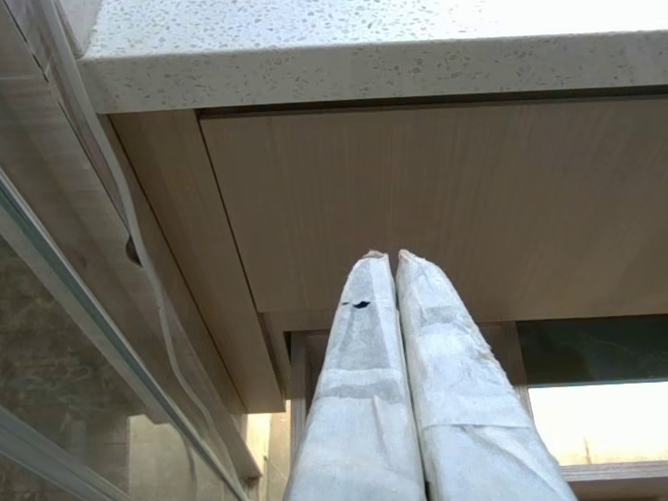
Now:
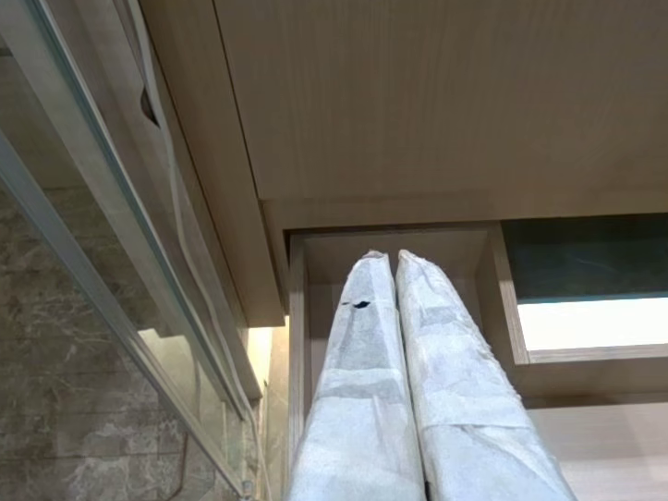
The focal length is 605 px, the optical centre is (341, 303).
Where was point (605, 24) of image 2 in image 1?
[638, 160]
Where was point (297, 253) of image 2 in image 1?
[298, 351]
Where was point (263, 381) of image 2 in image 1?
[262, 457]
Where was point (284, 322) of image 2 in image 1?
[284, 406]
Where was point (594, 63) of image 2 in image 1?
[624, 193]
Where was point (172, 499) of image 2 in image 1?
out of view
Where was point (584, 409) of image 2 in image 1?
out of view
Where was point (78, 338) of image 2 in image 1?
[71, 406]
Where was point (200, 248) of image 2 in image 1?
[194, 364]
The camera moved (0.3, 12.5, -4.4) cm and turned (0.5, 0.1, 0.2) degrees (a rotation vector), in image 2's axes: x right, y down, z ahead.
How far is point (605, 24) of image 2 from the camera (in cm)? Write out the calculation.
Same point in image 1: (638, 160)
Lens distortion: small
Corrected for the turn = (638, 160) rotated by (-0.5, -0.1, -0.2) degrees = (636, 165)
Disparity in y = 165 - 24 = 141 px
Pixels from centre = 165 - 303 = -138 px
Depth = (focal length * move down - pixels from centre * move ahead) / disparity = (605 * 12.5 - (-138) * (-4.4)) / 141 = (7562.5 - 607.2) / 141 = 6955.3 / 141 = 49.3 cm
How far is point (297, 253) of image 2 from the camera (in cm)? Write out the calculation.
Same point in image 1: (298, 351)
Lens distortion: small
Corrected for the turn = (298, 351) rotated by (-0.5, -0.1, -0.2) degrees = (297, 356)
Disparity in y = 356 - 253 = 103 px
Pixels from centre = 356 - 303 = 53 px
Depth = (focal length * move down - pixels from centre * move ahead) / disparity = (605 * 12.5 - 53 * (-4.4)) / 103 = (7562.5 - (-233.2)) / 103 = 7795.7 / 103 = 75.7 cm
